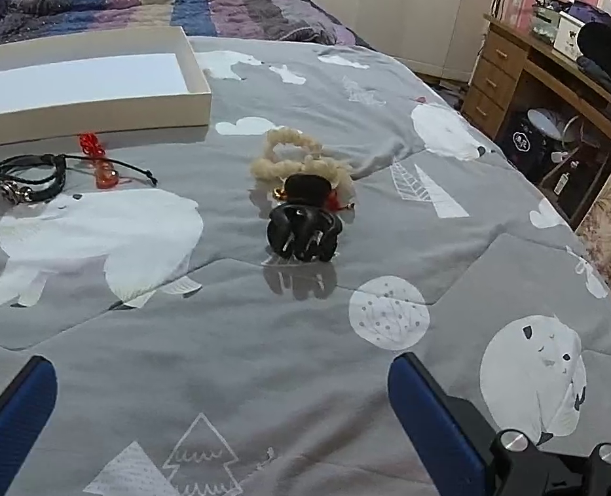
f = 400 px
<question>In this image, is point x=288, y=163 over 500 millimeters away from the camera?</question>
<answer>No.</answer>
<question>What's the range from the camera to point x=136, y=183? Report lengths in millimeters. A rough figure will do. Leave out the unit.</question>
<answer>285</answer>
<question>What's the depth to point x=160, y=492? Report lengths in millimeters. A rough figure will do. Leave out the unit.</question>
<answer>147</answer>
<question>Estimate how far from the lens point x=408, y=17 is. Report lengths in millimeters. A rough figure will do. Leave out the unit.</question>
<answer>2450</answer>
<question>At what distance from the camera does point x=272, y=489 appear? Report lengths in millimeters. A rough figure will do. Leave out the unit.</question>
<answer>161</answer>
